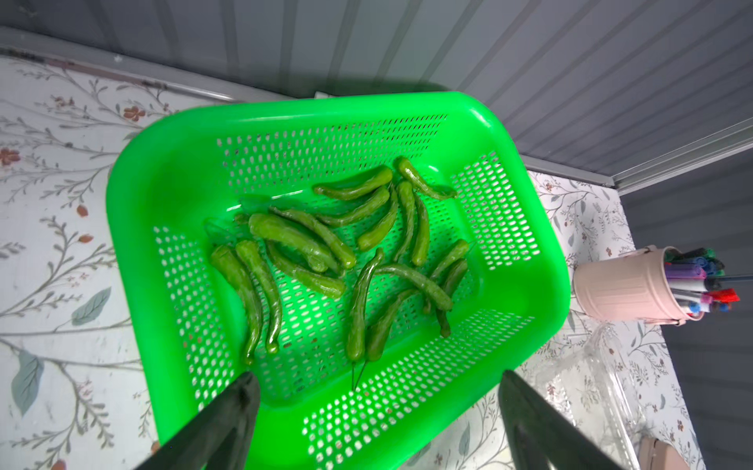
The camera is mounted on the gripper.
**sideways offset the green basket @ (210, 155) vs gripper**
0.128 m to the left

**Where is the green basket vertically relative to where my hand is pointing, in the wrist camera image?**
0.047 m up

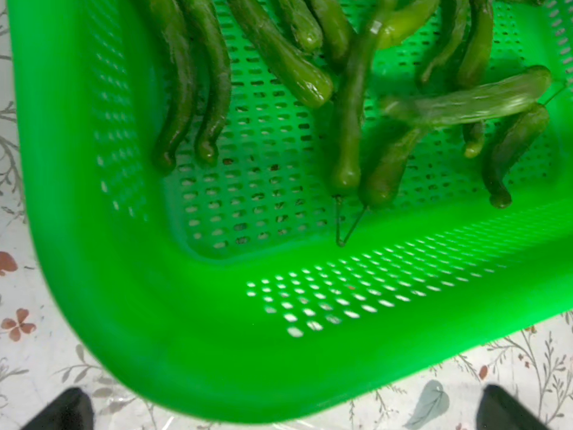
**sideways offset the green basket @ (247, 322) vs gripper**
0.011 m to the left

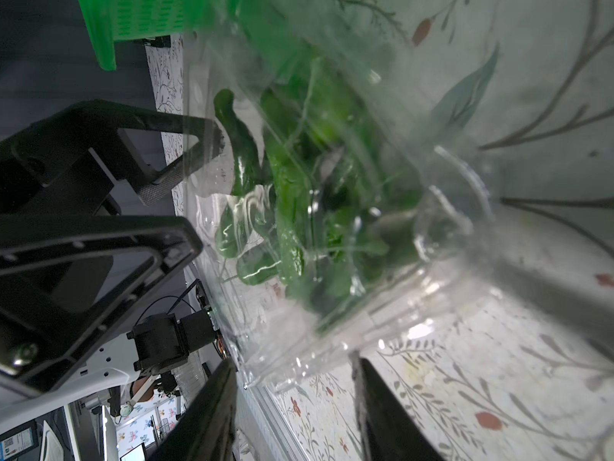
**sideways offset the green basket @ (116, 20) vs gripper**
0.115 m to the left

